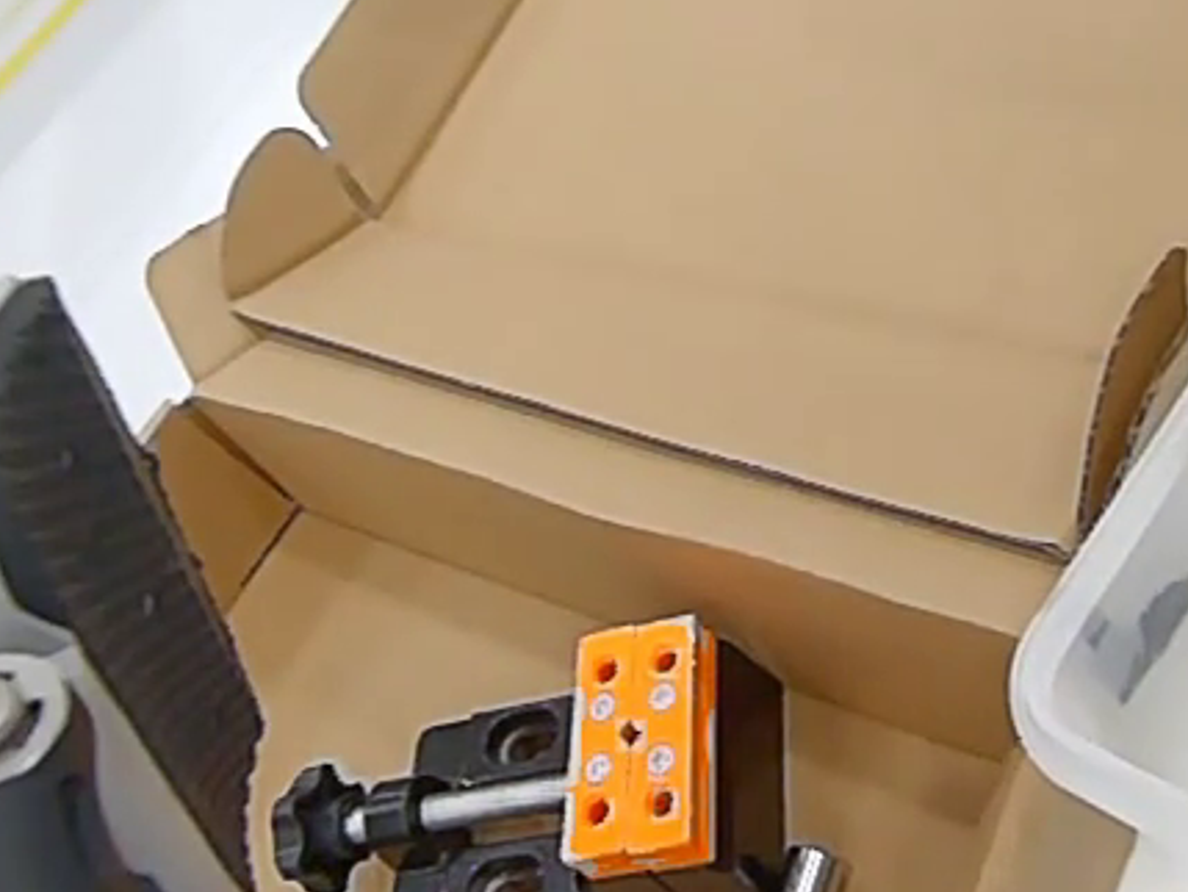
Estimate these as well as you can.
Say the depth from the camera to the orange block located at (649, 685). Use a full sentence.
The depth of the orange block located at (649, 685) is 31.4 centimetres.
